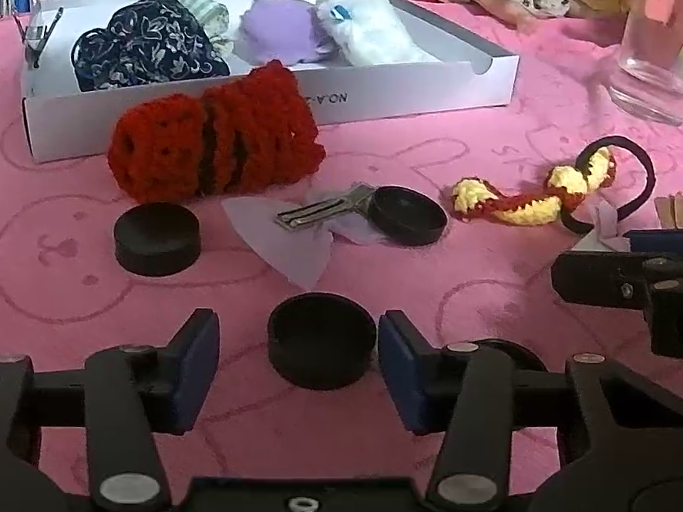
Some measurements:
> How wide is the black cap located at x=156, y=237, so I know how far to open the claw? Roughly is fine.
roughly 0.03 m
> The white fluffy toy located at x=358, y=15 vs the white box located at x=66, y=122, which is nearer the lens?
The white box is closer to the camera.
